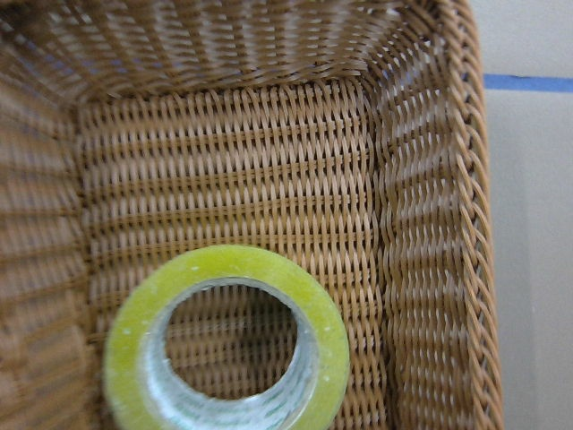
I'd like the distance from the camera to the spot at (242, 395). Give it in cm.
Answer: 24.0 cm
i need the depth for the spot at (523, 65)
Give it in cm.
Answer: 27.2 cm
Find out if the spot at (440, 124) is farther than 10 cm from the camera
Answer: yes
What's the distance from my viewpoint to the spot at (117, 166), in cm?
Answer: 23.4 cm
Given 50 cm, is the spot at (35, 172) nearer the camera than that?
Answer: yes
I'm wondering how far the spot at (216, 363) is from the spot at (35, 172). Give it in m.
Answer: 0.140 m
